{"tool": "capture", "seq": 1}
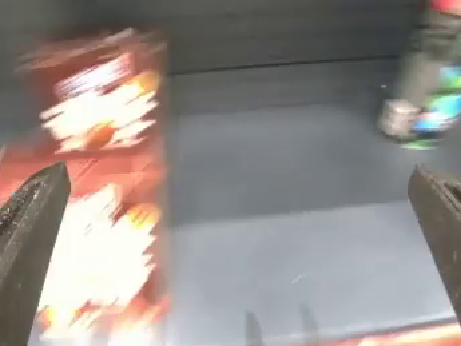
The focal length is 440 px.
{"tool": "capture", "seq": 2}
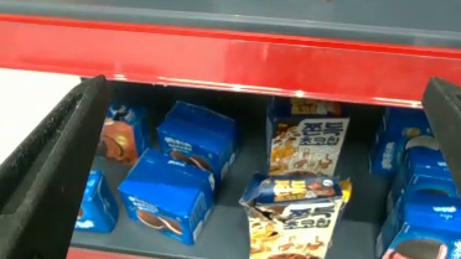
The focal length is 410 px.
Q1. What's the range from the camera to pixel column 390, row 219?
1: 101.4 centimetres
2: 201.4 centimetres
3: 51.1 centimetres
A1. 3

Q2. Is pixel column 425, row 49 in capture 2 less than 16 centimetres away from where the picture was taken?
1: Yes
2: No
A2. 2

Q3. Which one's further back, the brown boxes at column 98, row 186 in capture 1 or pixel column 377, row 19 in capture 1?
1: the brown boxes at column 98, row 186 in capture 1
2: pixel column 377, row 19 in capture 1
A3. 2

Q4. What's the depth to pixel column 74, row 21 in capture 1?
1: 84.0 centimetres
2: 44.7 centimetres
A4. 2

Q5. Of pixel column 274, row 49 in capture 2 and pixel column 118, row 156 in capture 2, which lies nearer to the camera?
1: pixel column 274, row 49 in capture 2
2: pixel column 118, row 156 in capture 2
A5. 1

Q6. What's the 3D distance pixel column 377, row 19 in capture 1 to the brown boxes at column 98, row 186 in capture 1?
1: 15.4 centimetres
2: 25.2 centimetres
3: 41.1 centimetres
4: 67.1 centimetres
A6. 3

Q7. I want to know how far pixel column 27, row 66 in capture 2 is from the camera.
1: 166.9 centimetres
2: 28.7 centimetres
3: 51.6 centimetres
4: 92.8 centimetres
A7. 2

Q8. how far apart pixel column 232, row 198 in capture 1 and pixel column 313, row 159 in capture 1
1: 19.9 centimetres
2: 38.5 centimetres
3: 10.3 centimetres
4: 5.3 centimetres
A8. 3

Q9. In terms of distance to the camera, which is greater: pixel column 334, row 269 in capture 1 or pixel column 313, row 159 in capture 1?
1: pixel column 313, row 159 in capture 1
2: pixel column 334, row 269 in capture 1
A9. 1

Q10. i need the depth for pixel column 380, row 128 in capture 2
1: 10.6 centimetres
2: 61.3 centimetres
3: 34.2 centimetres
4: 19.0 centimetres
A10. 2

